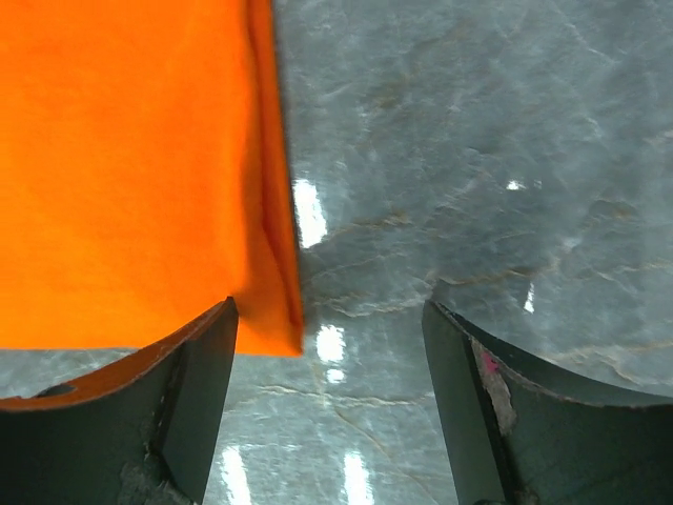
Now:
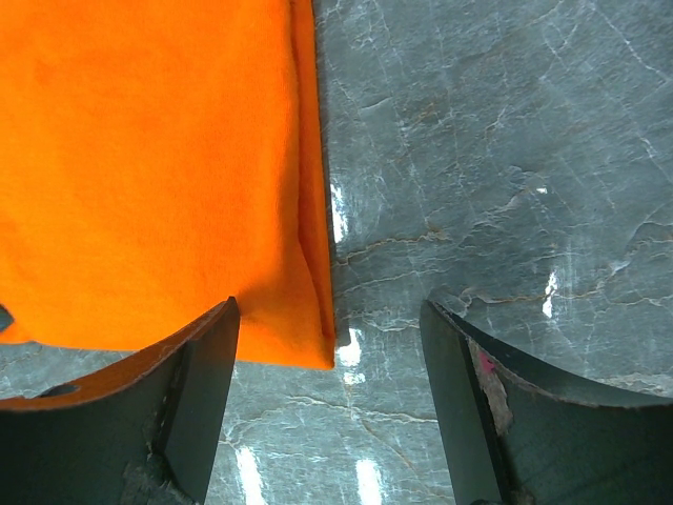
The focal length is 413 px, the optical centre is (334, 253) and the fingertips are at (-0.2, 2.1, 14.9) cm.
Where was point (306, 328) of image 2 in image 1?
[274, 317]
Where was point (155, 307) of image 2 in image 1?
[118, 302]
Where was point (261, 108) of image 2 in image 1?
[219, 96]
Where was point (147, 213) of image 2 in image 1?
[109, 206]
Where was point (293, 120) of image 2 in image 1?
[253, 108]
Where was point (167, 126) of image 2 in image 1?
[125, 116]
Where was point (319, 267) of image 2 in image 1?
[285, 255]
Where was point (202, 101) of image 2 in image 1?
[160, 90]
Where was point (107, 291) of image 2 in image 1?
[68, 287]
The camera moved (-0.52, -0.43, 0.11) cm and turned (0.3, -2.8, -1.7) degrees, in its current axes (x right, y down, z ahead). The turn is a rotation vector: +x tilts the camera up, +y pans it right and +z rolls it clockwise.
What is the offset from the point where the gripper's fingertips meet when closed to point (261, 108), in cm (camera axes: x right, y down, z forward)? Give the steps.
Same point in image 1: (219, 96)
Lens distortion: small
Corrected for the turn = (219, 96) rotated by (-0.3, 2.8, 1.7) degrees = (245, 97)
Shift in x = 245 - 261 = -16 px
Pixels from centre = 245 - 334 = -89 px
Depth = (focal length * move right - pixels from centre * move ahead) / shift = (413 * (-0.52) - (-89) * 0.11) / (-16) = (-214.76 - (-9.79)) / (-16) = -204.97 / (-16) = 12.8 cm
Right of the camera = (x - centre x) * depth / focal length = (261 - 334) * 12.8 / 413 = -2.3 cm
Down from the camera = (y - centre y) * depth / focal length = (108 - 253) * 12.8 / 413 = -4.5 cm
From the fingertips = (right, down, depth) - fingertips = (-2.3, -4.5, 12.8) - (-0.2, 2.1, 14.9) = (-2.1, -6.6, -2.1) cm
Is that point where the fingertips would close? no
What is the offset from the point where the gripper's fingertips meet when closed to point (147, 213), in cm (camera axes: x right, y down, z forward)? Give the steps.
Same point in image 1: (109, 206)
Lens distortion: small, but the shift is too small to rely on once the turn is undone
Depth: about 15.8 cm
Right of the camera = (x - centre x) * depth / focal length = (147 - 334) * 15.8 / 413 = -7.2 cm
Down from the camera = (y - centre y) * depth / focal length = (213 - 253) * 15.8 / 413 = -1.5 cm
From the fingertips = (right, down, depth) - fingertips = (-7.2, -1.5, 15.8) - (-0.2, 2.1, 14.9) = (-7.0, -3.6, 0.9) cm
Is that point where the fingertips would close? no
